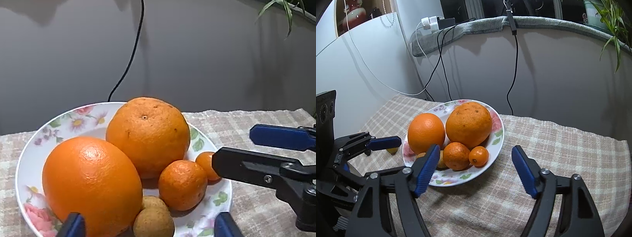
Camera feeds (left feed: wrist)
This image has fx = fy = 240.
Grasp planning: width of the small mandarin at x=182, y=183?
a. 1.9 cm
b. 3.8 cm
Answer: b
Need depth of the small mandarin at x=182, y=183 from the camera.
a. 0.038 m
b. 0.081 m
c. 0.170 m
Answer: c
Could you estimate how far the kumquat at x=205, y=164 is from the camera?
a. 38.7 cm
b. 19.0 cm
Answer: b
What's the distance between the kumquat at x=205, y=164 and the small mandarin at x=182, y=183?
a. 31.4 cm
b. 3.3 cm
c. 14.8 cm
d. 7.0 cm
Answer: b
